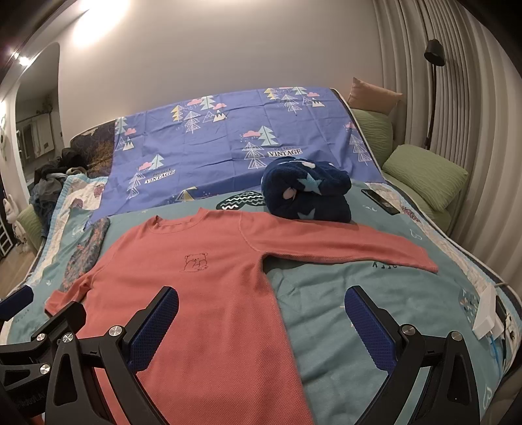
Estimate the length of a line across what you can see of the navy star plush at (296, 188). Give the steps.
Actual size ≈ 18.4 cm
Endpoints: (261, 186), (347, 191)
Size in pixels = √((347 - 261)² + (191 - 186)²) = 86 px
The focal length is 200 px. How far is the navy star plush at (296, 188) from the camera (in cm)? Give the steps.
Distance from the camera = focal length · actual size / size in pixels = 200 · 18.4 / 86 = 42.8 cm
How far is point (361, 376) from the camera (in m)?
0.16
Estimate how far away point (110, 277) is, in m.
0.30
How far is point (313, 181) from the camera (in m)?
0.39
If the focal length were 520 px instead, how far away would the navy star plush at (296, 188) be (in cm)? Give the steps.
Distance from the camera = focal length · actual size / size in pixels = 520 · 18.4 / 86 = 111.3 cm
